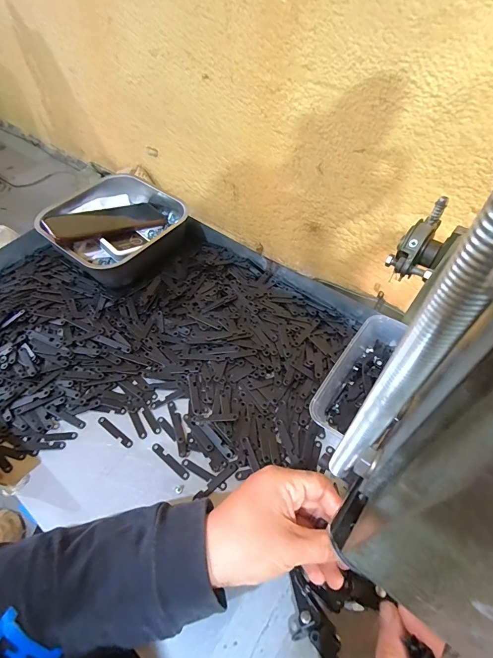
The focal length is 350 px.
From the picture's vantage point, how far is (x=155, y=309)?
1.543 ft

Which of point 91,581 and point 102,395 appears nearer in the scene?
point 91,581

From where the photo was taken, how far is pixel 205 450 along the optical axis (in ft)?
1.194

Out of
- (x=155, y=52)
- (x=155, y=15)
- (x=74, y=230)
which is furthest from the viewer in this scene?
(x=155, y=52)

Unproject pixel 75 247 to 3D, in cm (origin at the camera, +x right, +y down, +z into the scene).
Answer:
(-24.3, -11.5, 49.4)

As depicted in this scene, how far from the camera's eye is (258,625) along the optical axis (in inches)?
11.04

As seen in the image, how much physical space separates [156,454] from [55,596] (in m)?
0.149

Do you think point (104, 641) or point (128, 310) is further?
point (128, 310)

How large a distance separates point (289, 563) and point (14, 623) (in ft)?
0.595

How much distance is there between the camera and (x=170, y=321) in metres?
0.461

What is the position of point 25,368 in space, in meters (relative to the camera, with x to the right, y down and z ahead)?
(-0.269, 0.048, 0.424)

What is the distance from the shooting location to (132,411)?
15.58 inches

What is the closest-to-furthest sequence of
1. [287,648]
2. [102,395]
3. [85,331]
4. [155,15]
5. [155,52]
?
[287,648] → [102,395] → [85,331] → [155,15] → [155,52]

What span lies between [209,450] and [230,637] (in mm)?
148

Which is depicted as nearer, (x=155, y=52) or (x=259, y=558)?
(x=259, y=558)

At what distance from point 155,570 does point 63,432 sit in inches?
8.57

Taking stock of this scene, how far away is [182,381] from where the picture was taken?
413 millimetres

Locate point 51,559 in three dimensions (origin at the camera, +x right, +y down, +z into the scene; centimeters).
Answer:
(-13.7, 16.2, 24.4)

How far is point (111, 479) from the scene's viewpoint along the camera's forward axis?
1.169 ft

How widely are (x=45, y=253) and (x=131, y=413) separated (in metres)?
0.314

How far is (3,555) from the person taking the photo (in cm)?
25.2

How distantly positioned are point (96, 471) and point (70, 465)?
3.2 cm

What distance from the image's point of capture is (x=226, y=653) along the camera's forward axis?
0.271m
